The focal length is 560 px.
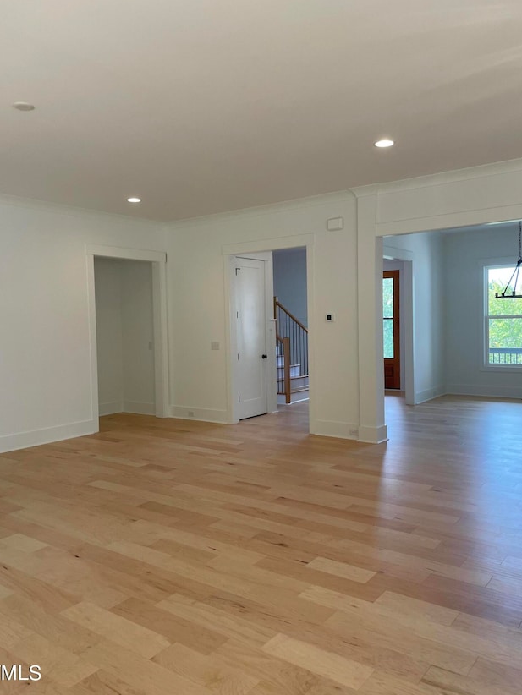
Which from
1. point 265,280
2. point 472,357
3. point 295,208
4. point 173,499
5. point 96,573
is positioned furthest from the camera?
point 472,357

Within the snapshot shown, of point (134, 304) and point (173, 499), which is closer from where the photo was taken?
point (173, 499)

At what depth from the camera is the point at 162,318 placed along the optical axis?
26.3ft

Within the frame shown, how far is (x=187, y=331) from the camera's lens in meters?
7.93

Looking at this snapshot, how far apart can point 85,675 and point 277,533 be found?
165cm

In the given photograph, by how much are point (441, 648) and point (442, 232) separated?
28.1 feet

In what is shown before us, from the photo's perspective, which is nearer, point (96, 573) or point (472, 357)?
point (96, 573)

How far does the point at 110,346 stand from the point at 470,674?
7.25 m

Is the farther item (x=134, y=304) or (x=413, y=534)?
(x=134, y=304)

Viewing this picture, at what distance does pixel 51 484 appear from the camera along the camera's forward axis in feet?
16.0

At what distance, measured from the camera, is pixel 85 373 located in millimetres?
6990

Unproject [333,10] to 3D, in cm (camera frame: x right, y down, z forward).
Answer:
(33, -155, 256)

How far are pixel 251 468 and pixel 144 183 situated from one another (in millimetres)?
3009

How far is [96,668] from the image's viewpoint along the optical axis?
226 centimetres

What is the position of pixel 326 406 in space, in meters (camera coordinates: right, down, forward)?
(0.77, 0.70, 6.61)

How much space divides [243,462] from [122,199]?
10.6 feet

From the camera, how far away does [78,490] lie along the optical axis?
469 centimetres

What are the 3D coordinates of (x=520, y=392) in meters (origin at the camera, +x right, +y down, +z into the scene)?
(4.32, 0.75, 9.33)

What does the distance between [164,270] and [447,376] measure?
5453 millimetres

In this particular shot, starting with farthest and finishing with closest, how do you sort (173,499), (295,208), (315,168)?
(295,208) → (315,168) → (173,499)

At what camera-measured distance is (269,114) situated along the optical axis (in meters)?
3.79

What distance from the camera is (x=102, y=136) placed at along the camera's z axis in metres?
4.16

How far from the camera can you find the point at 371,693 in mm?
2078
